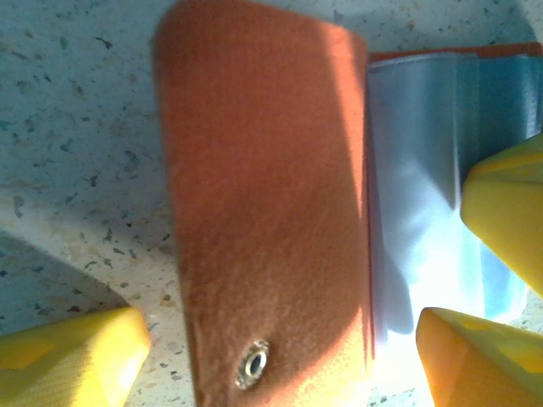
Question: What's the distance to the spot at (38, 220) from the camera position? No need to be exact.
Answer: 79 millimeters

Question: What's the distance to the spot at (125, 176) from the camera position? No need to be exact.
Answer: 82 millimeters

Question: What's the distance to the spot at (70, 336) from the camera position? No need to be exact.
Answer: 70 millimeters

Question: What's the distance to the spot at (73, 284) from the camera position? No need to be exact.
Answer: 84 millimeters

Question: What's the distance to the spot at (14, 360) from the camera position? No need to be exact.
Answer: 63 millimeters

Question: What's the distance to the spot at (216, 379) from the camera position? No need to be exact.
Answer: 91 millimeters

